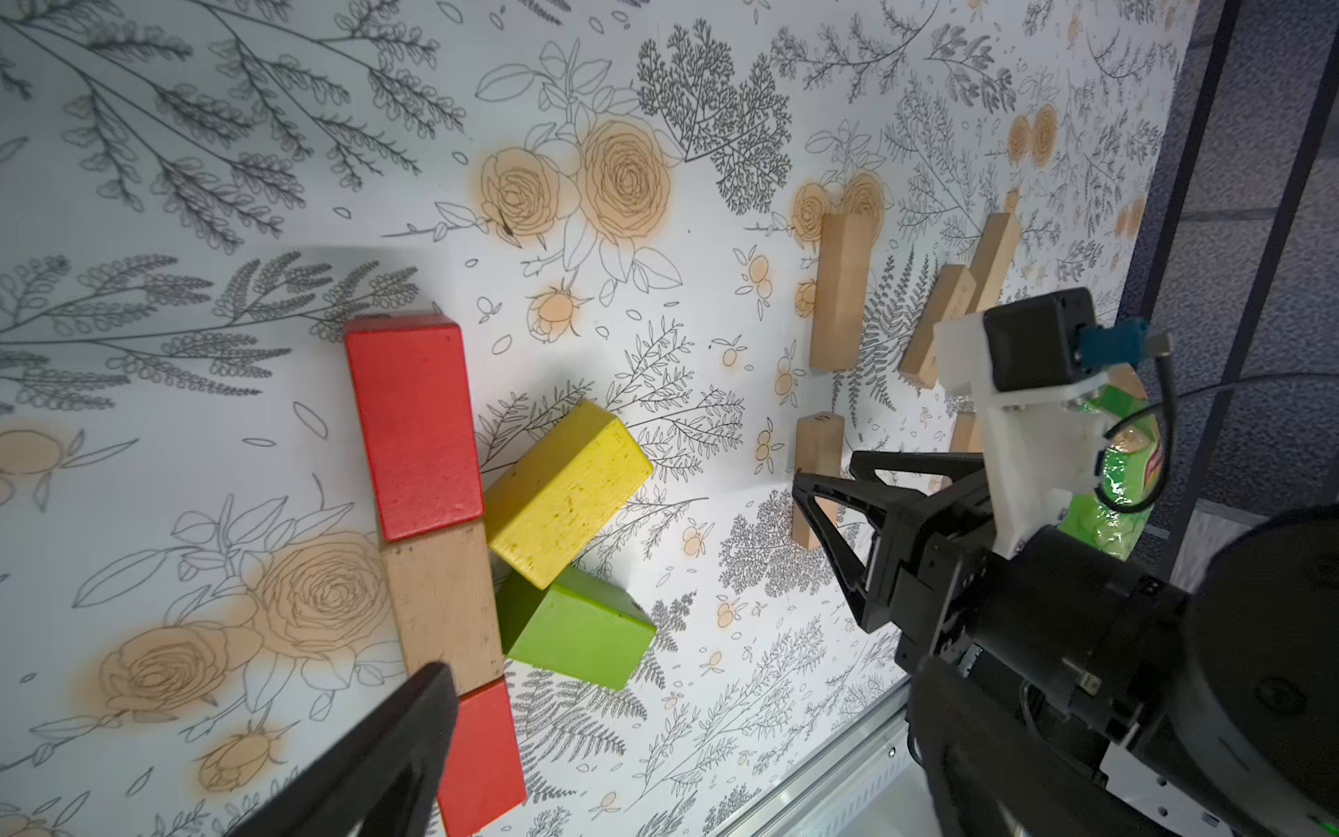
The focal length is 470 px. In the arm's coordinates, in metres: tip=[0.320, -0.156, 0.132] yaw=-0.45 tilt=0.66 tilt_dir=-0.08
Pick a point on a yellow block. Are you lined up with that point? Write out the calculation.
Yellow block: pixel (579, 475)
Spot straight below the gripper: (533, 522)
Gap right in the picture ≈ 0.017 m
Gap up in the picture ≈ 0.013 m
Picture right, in the arm's axes = (cos(yaw), sin(yaw)) = (cos(-0.45), sin(-0.45)) = (0.900, -0.435)
Picture up, in the arm's axes = (-sin(yaw), cos(yaw)) = (0.435, 0.900)
Move = gap right × picture right + gap up × picture up = 0.017 × (0.900, -0.435) + 0.013 × (0.435, 0.900) = (0.021, 0.004) m
New position = tip + move = (0.320, -0.156) + (0.021, 0.004) = (0.341, -0.152) m
Length of the move = √(0.021² + 0.004²) = 0.021 m
Lined up (within 0.02 m)? 0.021 ≥ 0.02, so no
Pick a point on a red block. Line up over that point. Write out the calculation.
Red block: pixel (406, 353)
Spot straight below the gripper: (533, 522)
Gap right in the picture ≈ -0.031 m
Gap up in the picture ≈ 0.057 m
Picture right, in the arm's axes = (cos(yaw), sin(yaw)) = (cos(-0.45), sin(-0.45)) = (0.900, -0.435)
Picture up, in the arm's axes = (-sin(yaw), cos(yaw)) = (0.435, 0.900)
Move = gap right × picture right + gap up × picture up = -0.031 × (0.900, -0.435) + 0.057 × (0.435, 0.900) = (-0.003, 0.065) m
New position = tip + move = (0.320, -0.156) + (-0.003, 0.065) = (0.317, -0.091) m
Length of the move = √((-0.003)² + 0.065²) = 0.065 m
Already lined up (within 0.02 m)? 0.065 ≥ 0.02, so no
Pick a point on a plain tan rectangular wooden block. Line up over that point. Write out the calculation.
Plain tan rectangular wooden block: pixel (439, 577)
Spot straight below the gripper: (533, 522)
Gap right in the picture ≈ -0.030 m
Gap up in the picture ≈ -0.009 m
Picture right, in the arm's axes = (cos(yaw), sin(yaw)) = (cos(-0.45), sin(-0.45)) = (0.900, -0.435)
Picture up, in the arm's axes = (-sin(yaw), cos(yaw)) = (0.435, 0.900)
Move = gap right × picture right + gap up × picture up = -0.030 × (0.900, -0.435) + (-0.009) × (0.435, 0.900) = (-0.031, 0.005) m
New position = tip + move = (0.320, -0.156) + (-0.031, 0.005) = (0.289, -0.151) m
Length of the move = √((-0.031)² + 0.005²) = 0.031 m
Already lined up (within 0.02 m)? 0.031 ≥ 0.02, so no
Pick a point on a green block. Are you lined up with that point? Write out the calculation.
Green block: pixel (574, 629)
Spot straight below the gripper: (533, 522)
Gap right in the picture ≈ 0.013 m
Gap up in the picture ≈ -0.046 m
Picture right, in the arm's axes = (cos(yaw), sin(yaw)) = (cos(-0.45), sin(-0.45)) = (0.900, -0.435)
Picture up, in the arm's axes = (-sin(yaw), cos(yaw)) = (0.435, 0.900)
Move = gap right × picture right + gap up × picture up = 0.013 × (0.900, -0.435) + (-0.046) × (0.435, 0.900) = (-0.008, -0.047) m
New position = tip + move = (0.320, -0.156) + (-0.008, -0.047) = (0.312, -0.203) m
Length of the move = √((-0.008)² + (-0.047)²) = 0.048 m
Lined up (within 0.02 m)? 0.048 ≥ 0.02, so no
